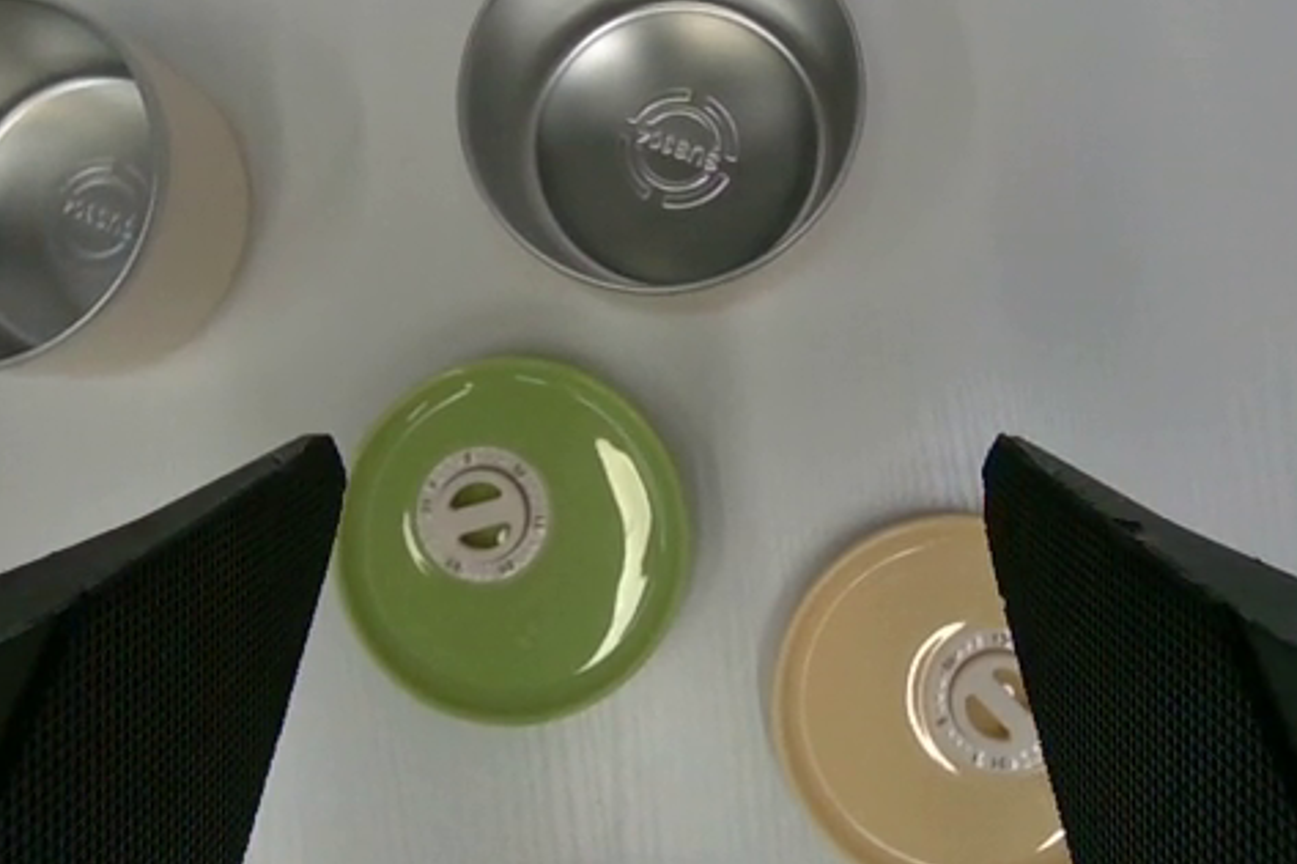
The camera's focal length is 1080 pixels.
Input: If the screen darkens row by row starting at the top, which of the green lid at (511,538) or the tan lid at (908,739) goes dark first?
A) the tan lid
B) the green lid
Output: B
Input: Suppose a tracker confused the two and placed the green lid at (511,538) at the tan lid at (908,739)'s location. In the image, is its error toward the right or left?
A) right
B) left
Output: A
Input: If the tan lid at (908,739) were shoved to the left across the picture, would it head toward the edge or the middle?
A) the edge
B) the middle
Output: B
